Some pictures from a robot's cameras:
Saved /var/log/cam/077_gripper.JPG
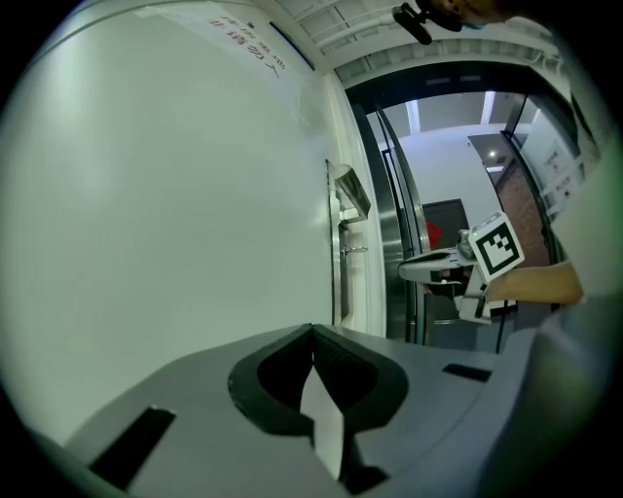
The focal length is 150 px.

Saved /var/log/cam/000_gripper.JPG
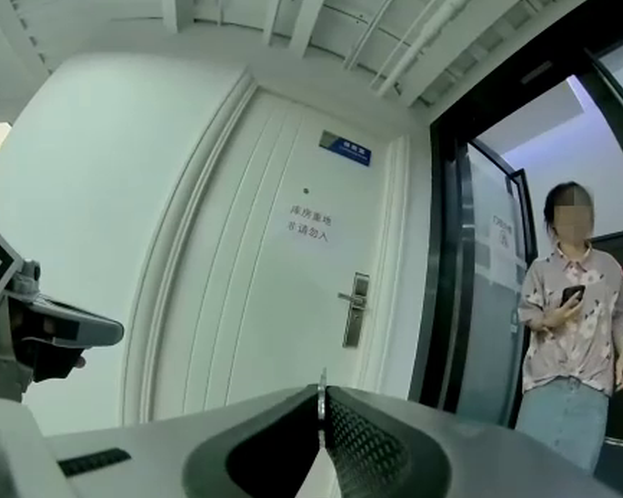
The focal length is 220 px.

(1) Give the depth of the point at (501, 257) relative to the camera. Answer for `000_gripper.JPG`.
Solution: 103.2 centimeters
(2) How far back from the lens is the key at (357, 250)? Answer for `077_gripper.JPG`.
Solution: 28.0 centimeters
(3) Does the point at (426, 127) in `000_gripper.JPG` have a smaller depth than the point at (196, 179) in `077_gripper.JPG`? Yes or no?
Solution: no
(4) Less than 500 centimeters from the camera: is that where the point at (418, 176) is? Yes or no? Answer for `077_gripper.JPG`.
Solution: yes
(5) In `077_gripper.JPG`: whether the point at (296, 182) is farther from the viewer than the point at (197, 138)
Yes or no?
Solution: yes
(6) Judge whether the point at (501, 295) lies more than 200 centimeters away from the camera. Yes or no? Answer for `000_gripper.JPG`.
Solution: no
